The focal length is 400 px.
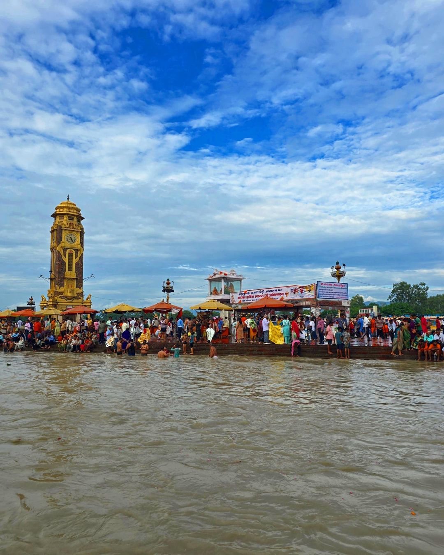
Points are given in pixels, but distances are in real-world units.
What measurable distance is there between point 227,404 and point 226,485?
150 inches

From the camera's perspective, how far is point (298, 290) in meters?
36.8

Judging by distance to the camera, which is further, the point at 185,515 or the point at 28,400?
the point at 28,400

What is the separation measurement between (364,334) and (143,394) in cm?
1924

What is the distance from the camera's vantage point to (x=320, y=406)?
772 cm

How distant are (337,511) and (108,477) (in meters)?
2.43

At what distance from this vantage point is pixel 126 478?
14.3 feet

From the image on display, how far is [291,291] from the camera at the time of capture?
37.3m

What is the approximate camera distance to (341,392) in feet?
30.4

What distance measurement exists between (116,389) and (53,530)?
6445 mm

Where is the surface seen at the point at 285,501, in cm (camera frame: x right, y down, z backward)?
(61, 218, -386)

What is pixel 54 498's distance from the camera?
3.91 m

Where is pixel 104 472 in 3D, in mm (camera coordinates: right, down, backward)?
(-1341, 2225, -4539)

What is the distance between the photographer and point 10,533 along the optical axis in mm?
3309

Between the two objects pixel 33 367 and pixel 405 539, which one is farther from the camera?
pixel 33 367

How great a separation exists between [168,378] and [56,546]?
864 centimetres

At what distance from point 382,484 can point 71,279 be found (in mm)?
40042

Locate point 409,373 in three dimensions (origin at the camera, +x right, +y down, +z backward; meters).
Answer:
(5.99, 3.07, -12.71)

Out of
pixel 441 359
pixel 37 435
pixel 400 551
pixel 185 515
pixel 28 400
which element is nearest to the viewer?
pixel 400 551

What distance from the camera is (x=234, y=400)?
837 cm

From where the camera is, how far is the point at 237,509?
3.70m

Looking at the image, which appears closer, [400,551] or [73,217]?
[400,551]

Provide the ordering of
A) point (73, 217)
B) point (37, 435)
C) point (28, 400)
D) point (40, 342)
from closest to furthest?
point (37, 435), point (28, 400), point (40, 342), point (73, 217)
